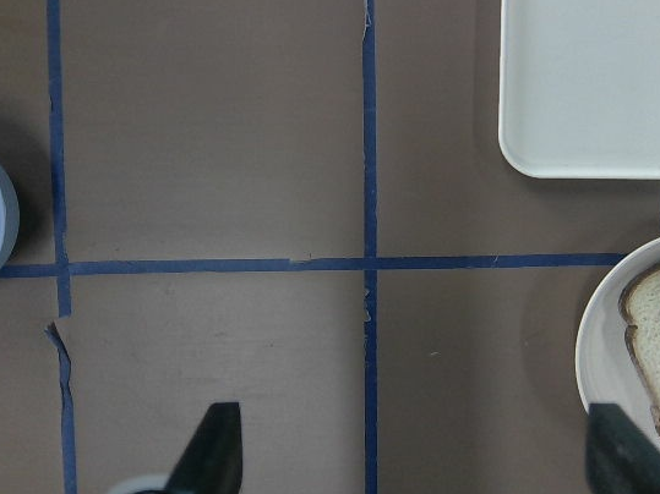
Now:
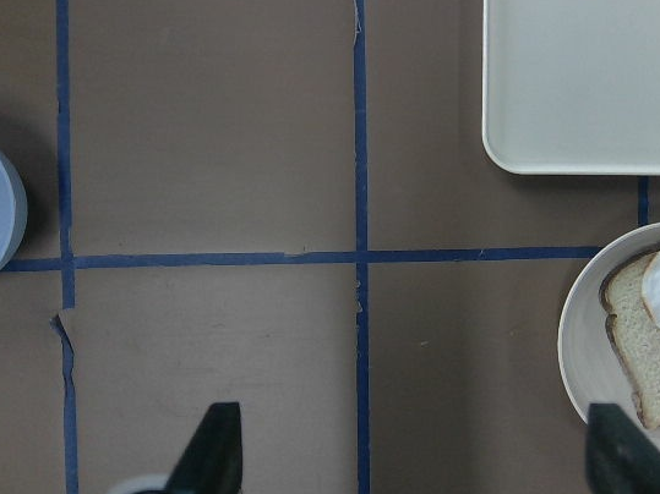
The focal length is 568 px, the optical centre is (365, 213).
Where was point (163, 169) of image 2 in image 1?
[161, 171]
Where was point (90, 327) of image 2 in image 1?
[87, 335]
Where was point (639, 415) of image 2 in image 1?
[658, 428]
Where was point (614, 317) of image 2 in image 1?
[634, 328]
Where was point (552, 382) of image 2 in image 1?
[568, 394]
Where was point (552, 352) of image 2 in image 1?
[569, 363]
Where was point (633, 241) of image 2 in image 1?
[657, 249]
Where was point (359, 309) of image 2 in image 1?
[367, 318]
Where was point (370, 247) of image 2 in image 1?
[379, 253]
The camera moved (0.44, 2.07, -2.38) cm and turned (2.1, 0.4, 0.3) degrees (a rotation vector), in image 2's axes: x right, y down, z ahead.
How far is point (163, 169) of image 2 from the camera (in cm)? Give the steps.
Same point in image 1: (161, 171)
Lens distortion: small
Without the rotation = (161, 171) rotated by (-2.1, -0.4, -0.3) degrees = (157, 193)
Disparity in y = 193 - 169 = 24 px
Pixels from centre = 193 - 213 = -20 px
Depth = (focal length * move down - pixels from centre * move ahead) / disparity = (568 * 2.07 - (-20) * (-2.38)) / 24 = (1175.76 - 47.6) / 24 = 1128.16 / 24 = 47.0 cm
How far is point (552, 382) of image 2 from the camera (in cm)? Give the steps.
Same point in image 1: (568, 394)
Lens distortion: small
Without the rotation = (568, 394) rotated by (-2.1, -0.4, -0.3) degrees = (567, 416)
Disparity in y = 416 - 382 = 34 px
Pixels from centre = 416 - 213 = 203 px
Depth = (focal length * move down - pixels from centre * move ahead) / disparity = (568 * 2.07 - 203 * (-2.38)) / 34 = (1175.76 - (-483.14)) / 34 = 1658.9 / 34 = 48.8 cm
